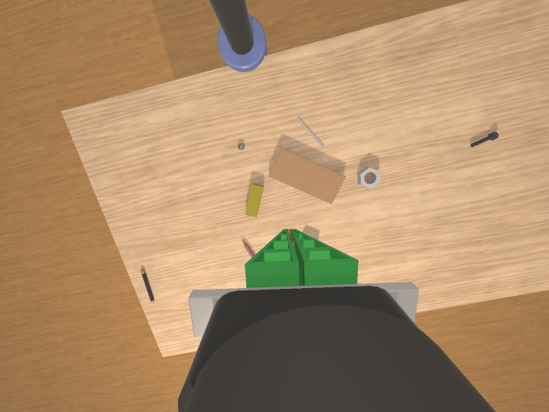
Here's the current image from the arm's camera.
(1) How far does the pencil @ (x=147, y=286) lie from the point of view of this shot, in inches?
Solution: 20.8 inches
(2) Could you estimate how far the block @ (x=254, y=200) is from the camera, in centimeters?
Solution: 46.3 centimeters
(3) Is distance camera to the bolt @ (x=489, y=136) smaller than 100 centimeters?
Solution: yes
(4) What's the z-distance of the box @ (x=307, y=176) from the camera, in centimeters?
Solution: 44.8 centimeters
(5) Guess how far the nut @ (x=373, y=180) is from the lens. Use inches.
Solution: 17.9 inches
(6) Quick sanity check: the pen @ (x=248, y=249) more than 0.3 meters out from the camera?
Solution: yes
